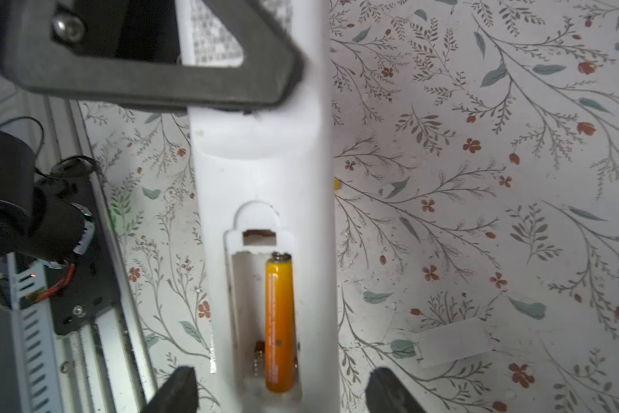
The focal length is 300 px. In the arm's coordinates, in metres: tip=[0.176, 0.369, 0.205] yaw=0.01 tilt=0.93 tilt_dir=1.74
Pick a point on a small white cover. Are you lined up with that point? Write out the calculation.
Small white cover: at (454, 340)
Spot straight below the gripper: (289, 382)
Offset right in the image ≈ 0.107 m
Offset up in the image ≈ 0.023 m
Image right, in the arm's axes = (cos(yaw), sin(yaw)) = (cos(0.01), sin(0.01)) = (1.000, 0.010)
Image up, in the arm's axes = (-sin(yaw), cos(yaw)) = (-0.010, 1.000)
Move = offset right × image right + offset up × image up = 0.107 × (1.000, 0.010) + 0.023 × (-0.010, 1.000) = (0.107, 0.024) m
Target = tip + move = (0.176, 0.369) + (0.107, 0.024) = (0.283, 0.393) m
Distance to move = √(0.107² + 0.024²) = 0.110 m
Lined up (within 0.02 m)? 0.110 ≥ 0.02, so no
